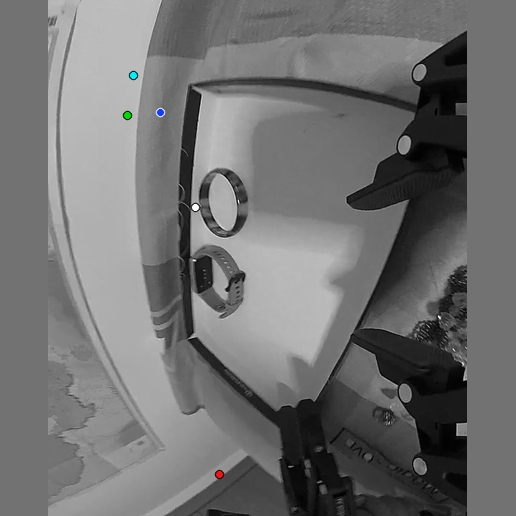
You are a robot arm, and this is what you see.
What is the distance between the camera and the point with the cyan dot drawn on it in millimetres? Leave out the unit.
205

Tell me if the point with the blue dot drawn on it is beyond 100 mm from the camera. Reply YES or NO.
YES

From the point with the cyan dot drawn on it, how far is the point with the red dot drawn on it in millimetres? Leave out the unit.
1589

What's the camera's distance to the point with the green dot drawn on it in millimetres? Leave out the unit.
228

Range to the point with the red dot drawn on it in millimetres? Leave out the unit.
1035

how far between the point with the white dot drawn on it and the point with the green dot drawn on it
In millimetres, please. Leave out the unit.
137

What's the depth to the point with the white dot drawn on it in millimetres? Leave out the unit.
245

